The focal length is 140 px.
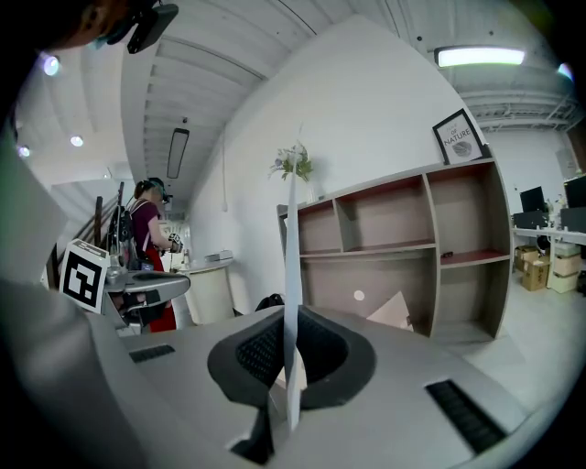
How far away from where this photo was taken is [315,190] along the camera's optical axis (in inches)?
23.85

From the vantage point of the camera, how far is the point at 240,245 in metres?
1.24

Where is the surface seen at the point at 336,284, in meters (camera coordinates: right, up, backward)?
(0.200, -0.237, -0.641)

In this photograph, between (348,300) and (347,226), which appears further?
(348,300)

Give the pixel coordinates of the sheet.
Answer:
(290, 246)

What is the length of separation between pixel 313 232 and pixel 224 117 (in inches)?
72.17

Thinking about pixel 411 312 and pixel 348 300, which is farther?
pixel 348 300

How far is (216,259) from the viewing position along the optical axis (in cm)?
125.8

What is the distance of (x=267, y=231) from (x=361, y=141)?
29.71 inches

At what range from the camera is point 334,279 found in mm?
646

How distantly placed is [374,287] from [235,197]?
128.9 cm

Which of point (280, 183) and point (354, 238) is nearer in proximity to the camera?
point (354, 238)

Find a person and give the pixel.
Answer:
[146,243]

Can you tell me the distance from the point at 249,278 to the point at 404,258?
45.51 inches

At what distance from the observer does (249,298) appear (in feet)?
4.06

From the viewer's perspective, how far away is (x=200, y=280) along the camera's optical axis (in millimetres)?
881

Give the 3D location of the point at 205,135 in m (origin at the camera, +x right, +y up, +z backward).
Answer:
(-1.229, 1.379, -1.448)

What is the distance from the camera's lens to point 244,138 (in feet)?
3.56

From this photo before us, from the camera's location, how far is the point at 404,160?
1.322 ft
